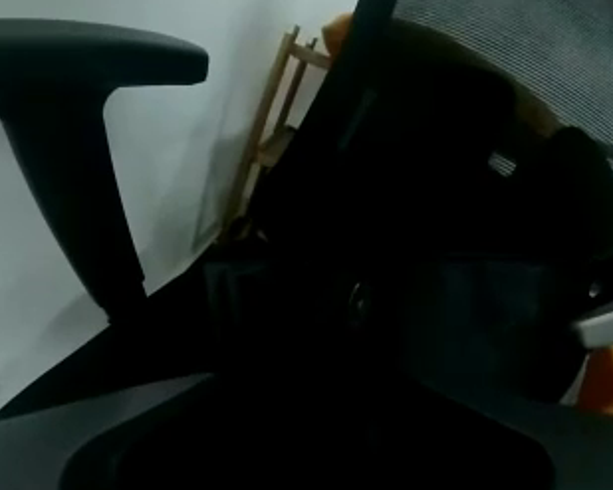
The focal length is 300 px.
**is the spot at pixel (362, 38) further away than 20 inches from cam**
no

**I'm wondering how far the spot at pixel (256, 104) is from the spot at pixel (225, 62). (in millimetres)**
222

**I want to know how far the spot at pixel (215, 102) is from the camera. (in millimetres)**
530

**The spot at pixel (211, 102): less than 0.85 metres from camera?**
yes

